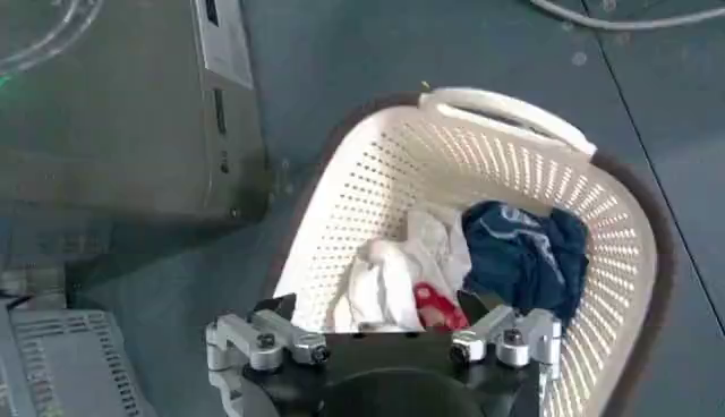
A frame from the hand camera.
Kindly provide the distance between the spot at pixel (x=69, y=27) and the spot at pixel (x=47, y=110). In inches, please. About 4.1 inches.
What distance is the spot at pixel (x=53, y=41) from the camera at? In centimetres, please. About 40.0 centimetres.
